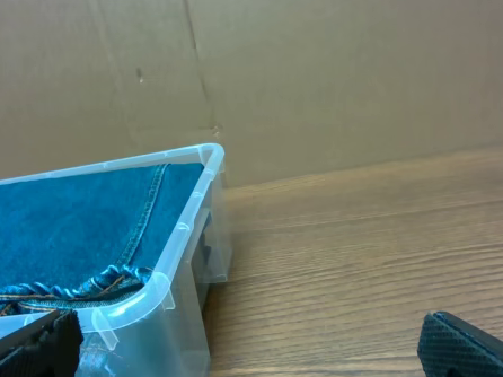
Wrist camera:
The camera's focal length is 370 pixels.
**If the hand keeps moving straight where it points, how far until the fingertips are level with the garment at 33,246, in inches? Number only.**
7.5

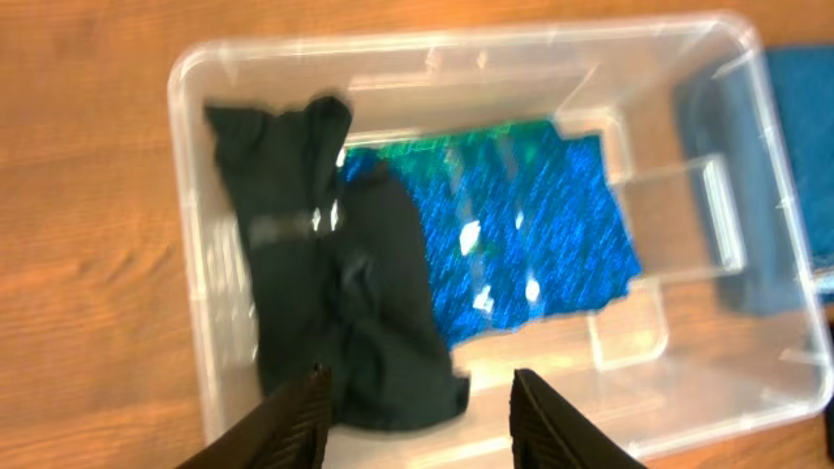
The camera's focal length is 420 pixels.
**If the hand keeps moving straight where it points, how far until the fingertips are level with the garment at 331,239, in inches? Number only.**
6.8

